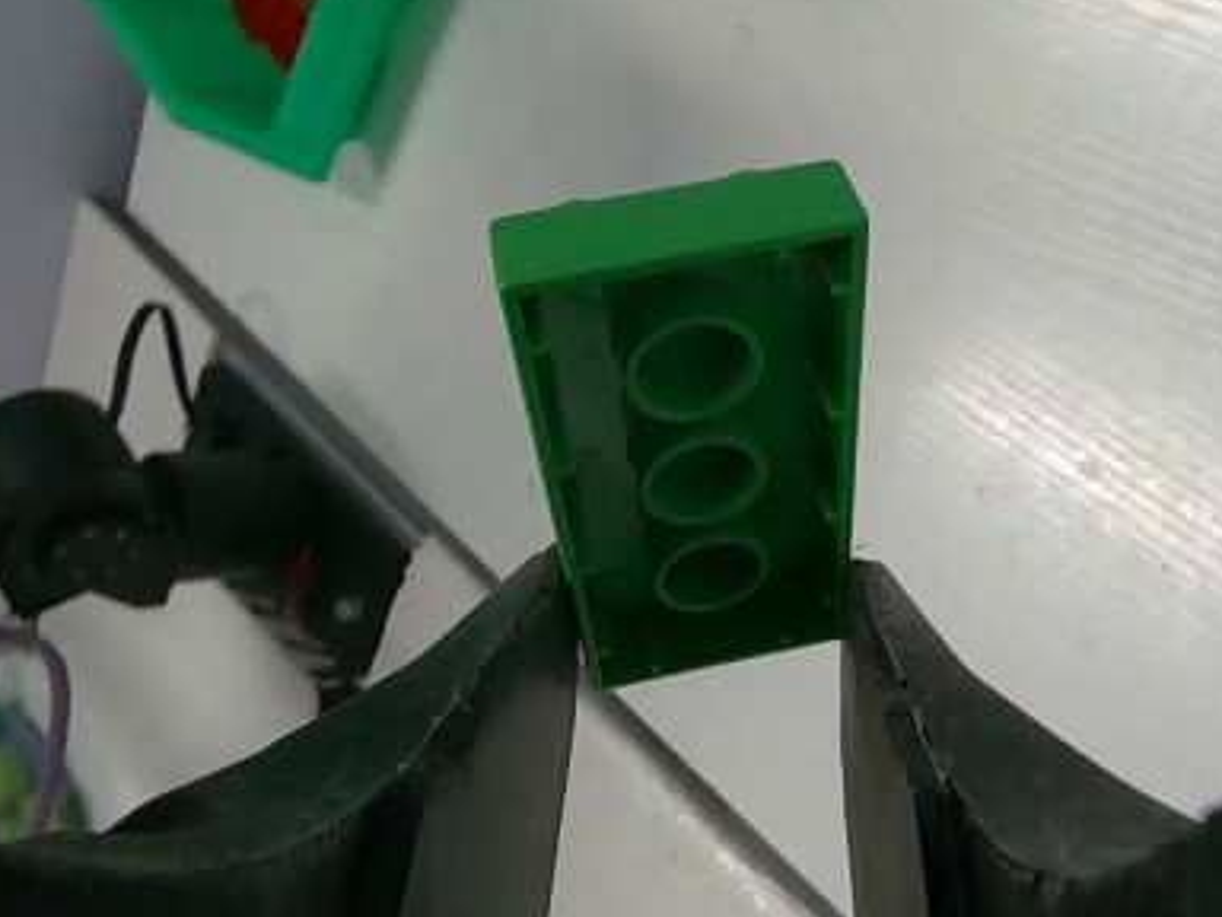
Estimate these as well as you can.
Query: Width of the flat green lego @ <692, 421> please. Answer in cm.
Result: ~3.1 cm
